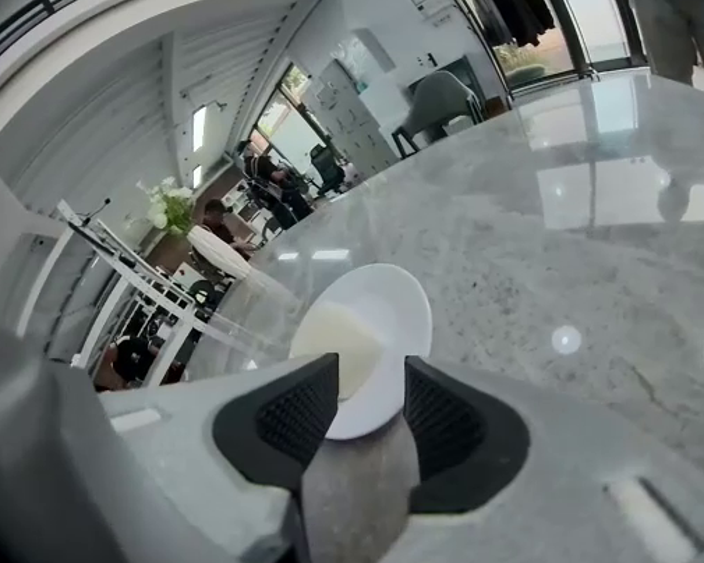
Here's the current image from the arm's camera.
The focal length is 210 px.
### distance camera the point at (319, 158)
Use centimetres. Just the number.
346.9

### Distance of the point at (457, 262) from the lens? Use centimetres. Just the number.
15.9

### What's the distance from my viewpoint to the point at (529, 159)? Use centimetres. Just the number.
15.4

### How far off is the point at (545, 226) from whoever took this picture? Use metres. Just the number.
0.116

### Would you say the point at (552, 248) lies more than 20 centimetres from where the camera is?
no

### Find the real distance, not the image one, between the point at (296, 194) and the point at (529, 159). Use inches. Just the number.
98.7

